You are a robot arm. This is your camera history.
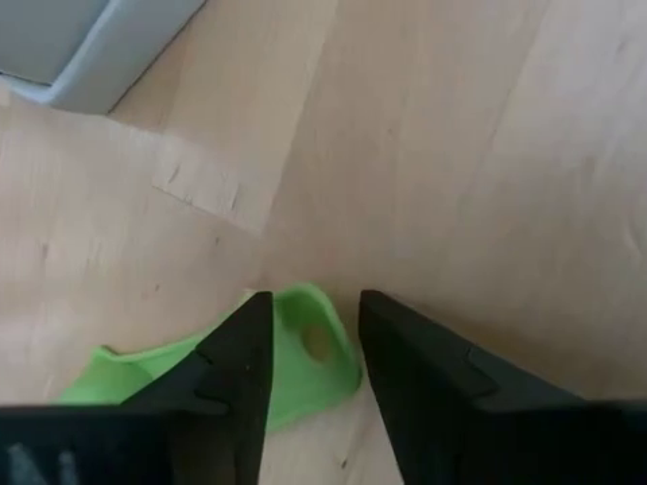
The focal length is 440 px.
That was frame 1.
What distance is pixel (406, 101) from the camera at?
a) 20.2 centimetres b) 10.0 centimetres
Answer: b)
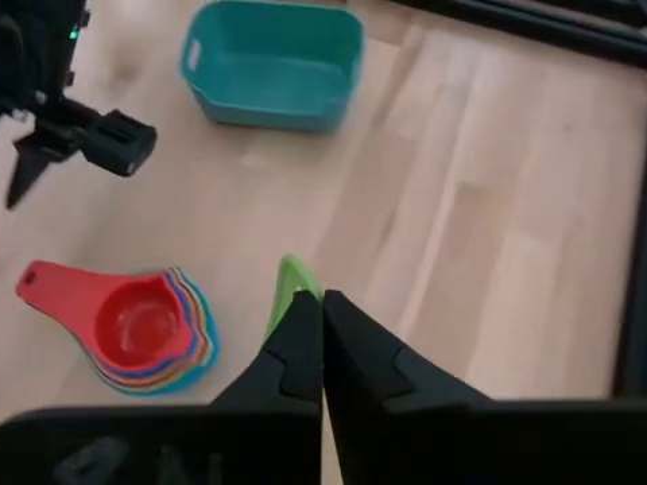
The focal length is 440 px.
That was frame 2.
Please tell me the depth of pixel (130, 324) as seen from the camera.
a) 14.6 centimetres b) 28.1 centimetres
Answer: b)
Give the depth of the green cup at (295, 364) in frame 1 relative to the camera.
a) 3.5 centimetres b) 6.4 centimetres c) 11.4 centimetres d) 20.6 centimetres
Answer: c)
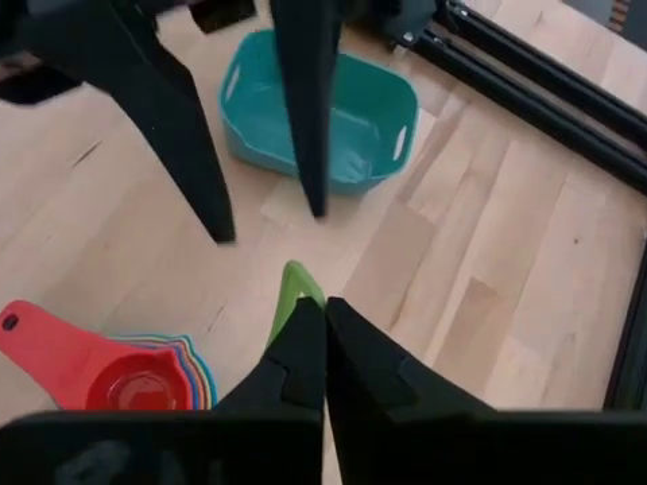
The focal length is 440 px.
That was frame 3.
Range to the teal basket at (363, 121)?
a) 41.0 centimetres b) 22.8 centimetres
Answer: a)
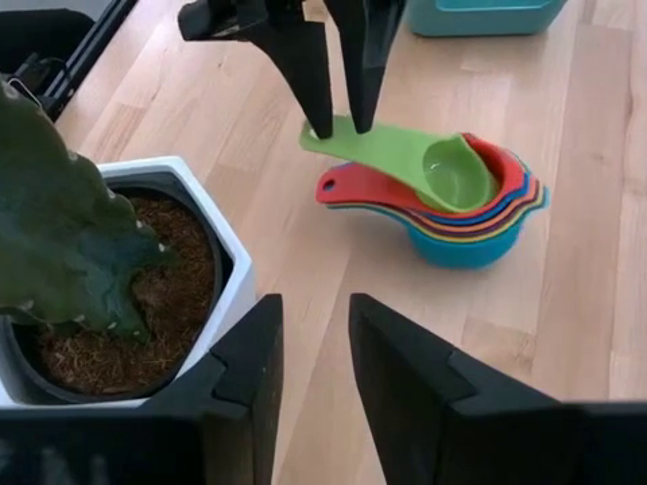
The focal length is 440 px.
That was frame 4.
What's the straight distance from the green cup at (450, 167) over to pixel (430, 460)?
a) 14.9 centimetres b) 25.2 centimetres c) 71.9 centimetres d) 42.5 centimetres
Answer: b)
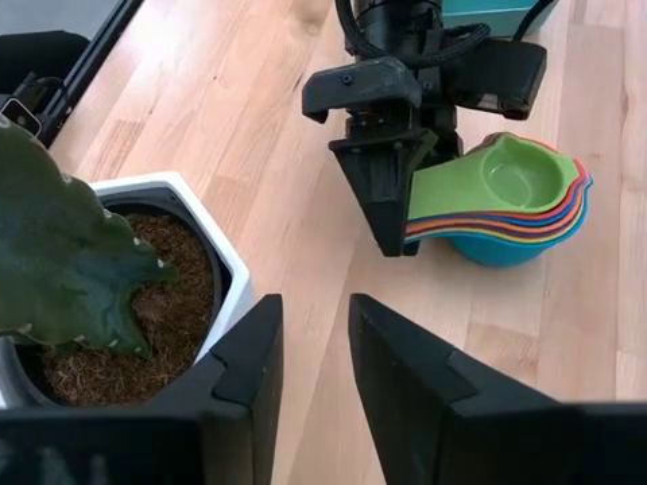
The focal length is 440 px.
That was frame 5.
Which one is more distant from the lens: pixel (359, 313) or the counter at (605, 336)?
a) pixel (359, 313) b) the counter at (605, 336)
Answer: b)
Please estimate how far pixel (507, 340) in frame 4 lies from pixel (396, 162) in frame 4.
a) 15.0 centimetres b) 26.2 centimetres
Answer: a)
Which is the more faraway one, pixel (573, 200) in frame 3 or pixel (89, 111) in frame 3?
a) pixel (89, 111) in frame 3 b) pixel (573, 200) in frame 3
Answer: b)
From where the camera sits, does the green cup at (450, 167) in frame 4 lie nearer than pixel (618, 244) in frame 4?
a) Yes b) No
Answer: a)
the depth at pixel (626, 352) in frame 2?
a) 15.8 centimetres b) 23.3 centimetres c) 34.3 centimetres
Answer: c)
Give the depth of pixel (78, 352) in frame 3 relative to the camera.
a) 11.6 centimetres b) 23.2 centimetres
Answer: b)
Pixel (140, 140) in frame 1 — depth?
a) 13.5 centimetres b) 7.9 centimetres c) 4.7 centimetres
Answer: a)
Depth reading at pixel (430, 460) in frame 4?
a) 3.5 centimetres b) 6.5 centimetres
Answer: b)
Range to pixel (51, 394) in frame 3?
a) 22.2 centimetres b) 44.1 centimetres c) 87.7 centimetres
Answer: a)
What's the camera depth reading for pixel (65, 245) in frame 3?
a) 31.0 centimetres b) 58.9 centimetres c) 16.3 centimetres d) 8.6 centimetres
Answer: a)
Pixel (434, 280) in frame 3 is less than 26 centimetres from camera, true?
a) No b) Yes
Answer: a)
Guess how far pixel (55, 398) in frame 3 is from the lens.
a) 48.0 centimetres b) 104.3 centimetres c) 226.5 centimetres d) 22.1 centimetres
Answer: d)
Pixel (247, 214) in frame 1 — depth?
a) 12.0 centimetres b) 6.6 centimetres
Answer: a)
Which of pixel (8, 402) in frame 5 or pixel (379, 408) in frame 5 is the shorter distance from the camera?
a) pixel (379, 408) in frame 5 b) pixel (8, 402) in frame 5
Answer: a)
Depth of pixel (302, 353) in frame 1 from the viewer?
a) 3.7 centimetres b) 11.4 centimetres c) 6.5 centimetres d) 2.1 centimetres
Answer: b)
